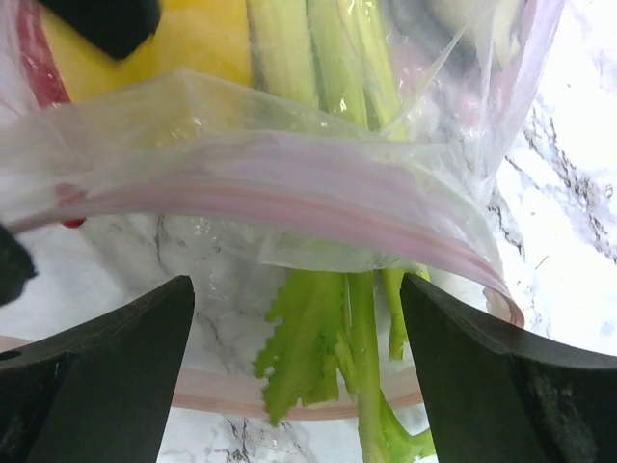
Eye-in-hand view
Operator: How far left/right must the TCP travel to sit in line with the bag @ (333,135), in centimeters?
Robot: 1.5 centimetres to the right
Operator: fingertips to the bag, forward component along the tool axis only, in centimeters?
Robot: 4.7 centimetres
